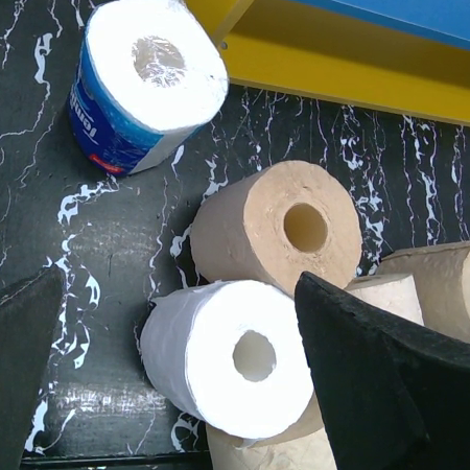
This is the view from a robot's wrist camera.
Q1. Reading the photo row by row from the bottom, which of the round tan paper roll at pixel column 286, row 221 or the white roll at pixel column 224, row 355 would you reach first?
A1. The white roll

Q2. Zoomed in at the top of this image and scrolling down, which of the white roll at pixel column 224, row 355 or the round tan paper roll at pixel column 286, row 221 comes into view first?
A2. The round tan paper roll

